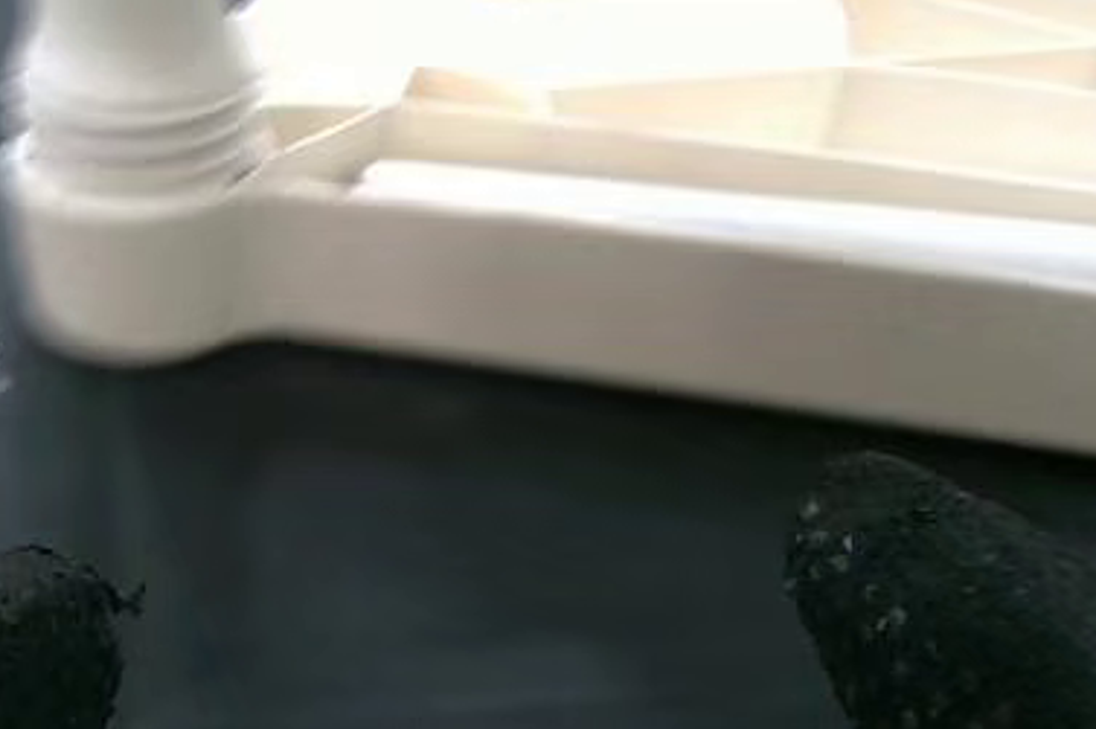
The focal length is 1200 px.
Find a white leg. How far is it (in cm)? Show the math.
Pixel: (129, 94)
Edges: (13, 72), (248, 72)
Size in pixels = 248 − 13 = 235 px
True size ≈ 4.4 cm
Depth = focal length × true size ÷ size in pixels = 1200 × 4.4 ÷ 235 = 22.5 cm
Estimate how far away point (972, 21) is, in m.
0.345
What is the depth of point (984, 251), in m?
0.223
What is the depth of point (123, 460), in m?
0.232
